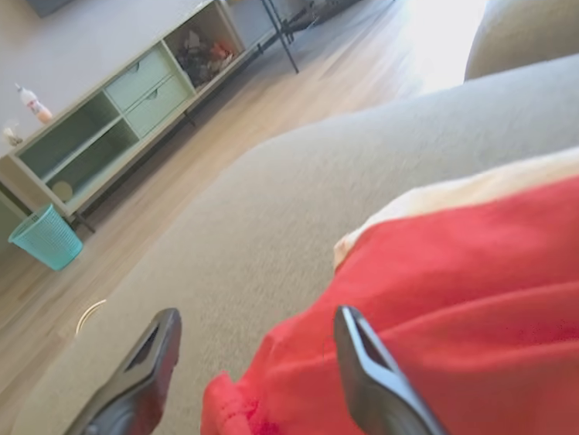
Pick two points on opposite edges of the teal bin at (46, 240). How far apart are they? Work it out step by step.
True size ≈ 22.2 cm
Edge pixels: (32, 254), (67, 223)
Size in pixels = √((67 − 32)² + (254 − 223)²) = 47 px
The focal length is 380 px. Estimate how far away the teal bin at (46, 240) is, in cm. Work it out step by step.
Depth = focal length × true size ÷ size in pixels = 380 × 22.2 ÷ 47 = 179.5 cm
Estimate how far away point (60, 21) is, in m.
2.094
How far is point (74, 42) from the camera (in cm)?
214.5
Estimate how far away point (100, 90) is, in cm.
205.2
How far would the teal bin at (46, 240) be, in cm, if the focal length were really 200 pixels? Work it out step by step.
Depth = focal length × true size ÷ size in pixels = 200 × 22.2 ÷ 47 = 94.5 cm
